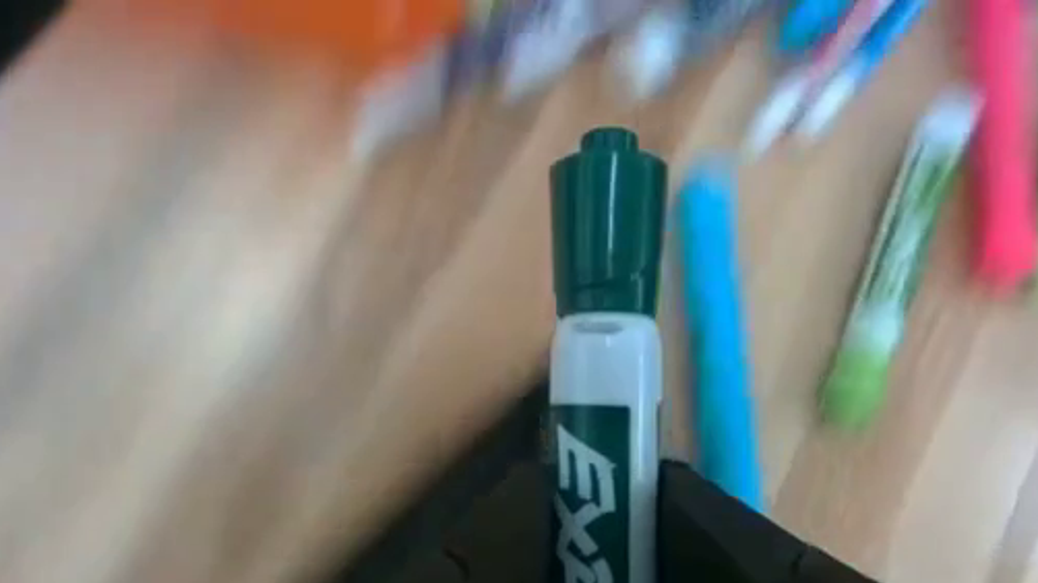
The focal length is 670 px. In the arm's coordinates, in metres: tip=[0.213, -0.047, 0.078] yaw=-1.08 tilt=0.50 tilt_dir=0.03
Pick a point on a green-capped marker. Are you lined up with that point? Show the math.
Green-capped marker: pixel (602, 393)
Going straight down, the gripper lands at: (605, 495)
Error right in the picture: about -0.007 m
Error up in the picture: about 0.015 m
Picture right, in the arm's axes = (cos(yaw), sin(yaw)) = (cos(-1.08), sin(-1.08)) = (0.471, -0.882)
Picture up, in the arm's axes = (-sin(yaw), cos(yaw)) = (0.882, 0.471)
Move = error right * picture right + error up * picture up = -0.007 * (0.471, -0.882) + 0.015 * (0.882, 0.471) = (0.010, 0.013) m
New position = tip + move = (0.213, -0.047) + (0.010, 0.013) = (0.223, -0.034) m
Distance to move = sqrt(0.010^2 + 0.013^2) = 0.016 m
Lined up (within 0.02 m)? 0.016 < 0.02, so yes
